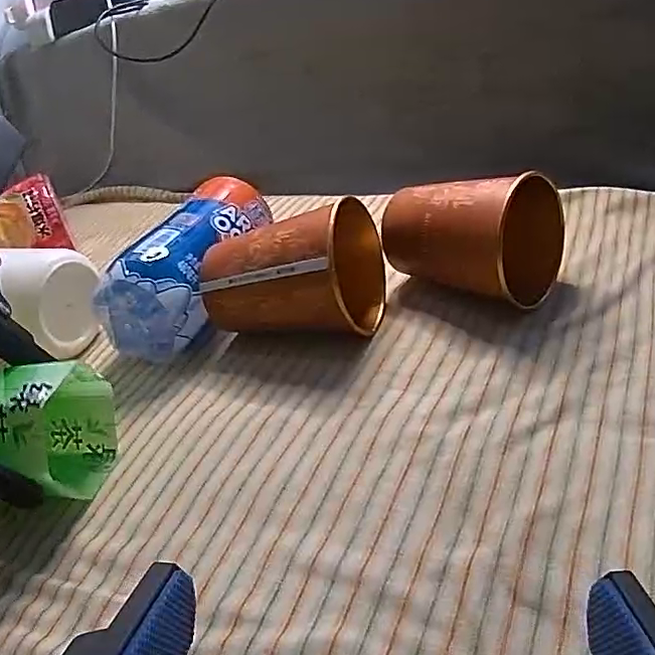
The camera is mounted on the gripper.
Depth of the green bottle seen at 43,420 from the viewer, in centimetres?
23.2 cm

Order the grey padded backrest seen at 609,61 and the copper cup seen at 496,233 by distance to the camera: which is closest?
the copper cup

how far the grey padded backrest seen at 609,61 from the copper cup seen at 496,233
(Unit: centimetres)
24.2 cm

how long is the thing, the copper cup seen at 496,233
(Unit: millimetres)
101 mm

